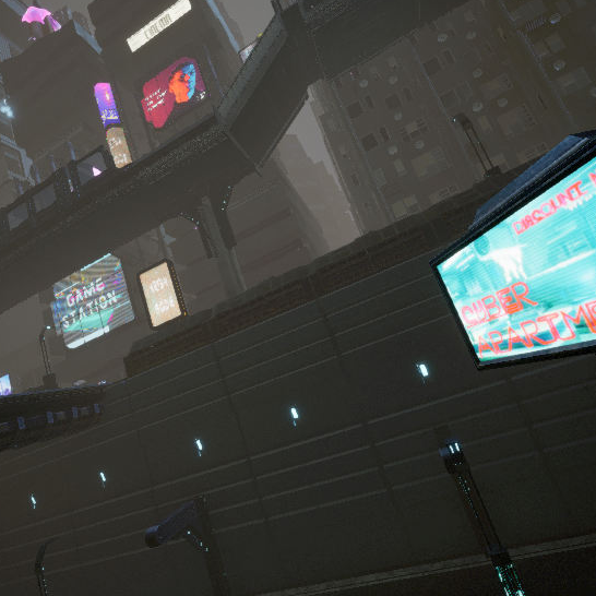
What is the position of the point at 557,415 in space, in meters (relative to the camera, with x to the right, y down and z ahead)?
(9.77, 4.47, 13.23)

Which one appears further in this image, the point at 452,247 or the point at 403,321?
the point at 403,321

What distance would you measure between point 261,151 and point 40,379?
129 feet

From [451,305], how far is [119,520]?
2162 cm

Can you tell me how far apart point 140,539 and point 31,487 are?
8712mm

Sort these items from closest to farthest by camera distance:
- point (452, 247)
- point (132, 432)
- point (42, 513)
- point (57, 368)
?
point (452, 247) < point (132, 432) < point (42, 513) < point (57, 368)

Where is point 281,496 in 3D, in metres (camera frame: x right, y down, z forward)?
(-0.81, 9.27, 15.77)

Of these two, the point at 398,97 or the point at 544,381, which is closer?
the point at 544,381

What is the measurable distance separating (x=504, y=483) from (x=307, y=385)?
28.5ft

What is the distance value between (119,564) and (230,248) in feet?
62.6

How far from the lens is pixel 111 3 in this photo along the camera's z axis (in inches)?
1535

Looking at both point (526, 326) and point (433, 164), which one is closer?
point (526, 326)

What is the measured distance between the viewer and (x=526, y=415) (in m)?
13.5

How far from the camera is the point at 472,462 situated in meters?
13.8

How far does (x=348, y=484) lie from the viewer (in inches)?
590

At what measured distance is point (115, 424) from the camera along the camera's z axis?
62.5 feet

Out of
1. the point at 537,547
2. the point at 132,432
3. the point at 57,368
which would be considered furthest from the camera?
the point at 57,368

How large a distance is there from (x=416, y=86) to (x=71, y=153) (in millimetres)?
33453

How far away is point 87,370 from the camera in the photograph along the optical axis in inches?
1330

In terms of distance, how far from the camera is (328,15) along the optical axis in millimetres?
19674

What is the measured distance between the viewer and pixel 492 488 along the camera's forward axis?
536 inches

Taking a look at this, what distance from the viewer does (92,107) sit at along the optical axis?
135 feet

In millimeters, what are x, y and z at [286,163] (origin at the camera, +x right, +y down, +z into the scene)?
(-2767, -30136, 80581)
